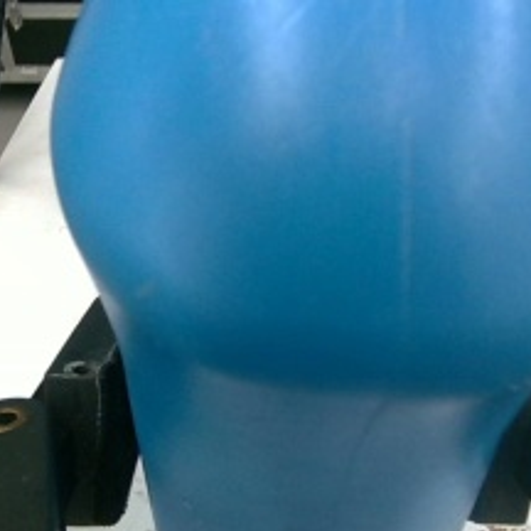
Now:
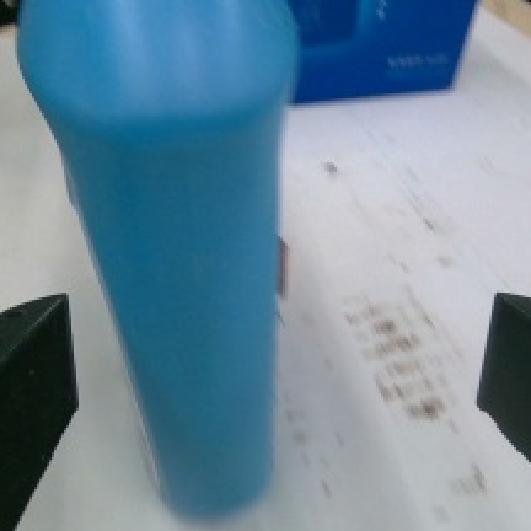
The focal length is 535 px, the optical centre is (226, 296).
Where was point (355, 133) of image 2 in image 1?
hidden
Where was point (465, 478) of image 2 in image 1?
out of view
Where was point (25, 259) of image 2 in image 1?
[53, 310]
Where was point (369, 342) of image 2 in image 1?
hidden
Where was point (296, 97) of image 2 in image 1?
hidden
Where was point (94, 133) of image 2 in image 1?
moved
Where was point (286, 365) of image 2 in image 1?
hidden
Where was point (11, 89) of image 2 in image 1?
hidden
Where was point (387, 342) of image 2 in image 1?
hidden
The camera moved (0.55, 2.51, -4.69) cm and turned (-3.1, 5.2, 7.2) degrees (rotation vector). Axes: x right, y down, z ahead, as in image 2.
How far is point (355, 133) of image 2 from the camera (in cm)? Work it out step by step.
In image 1: hidden, so can't triangulate
Estimated depth ≈ 37.3 cm
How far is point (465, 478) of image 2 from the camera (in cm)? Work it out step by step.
In image 1: out of view, so can't triangulate
Estimated depth ≈ 19.9 cm
